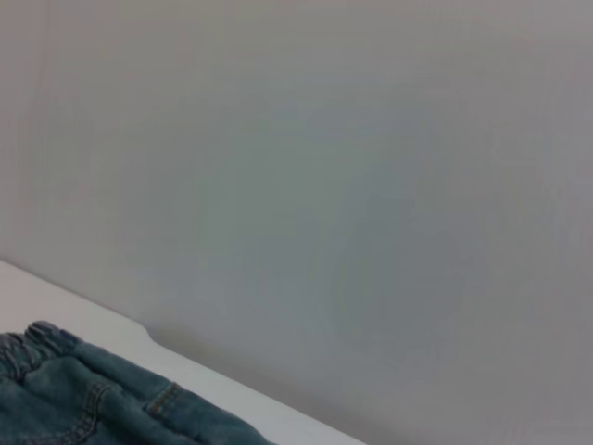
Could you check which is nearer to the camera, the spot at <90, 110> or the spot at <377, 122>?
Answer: spot at <377, 122>
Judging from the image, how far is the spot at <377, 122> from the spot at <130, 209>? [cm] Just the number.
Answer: 27
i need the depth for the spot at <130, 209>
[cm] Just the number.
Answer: 57
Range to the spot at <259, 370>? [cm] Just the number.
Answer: 51
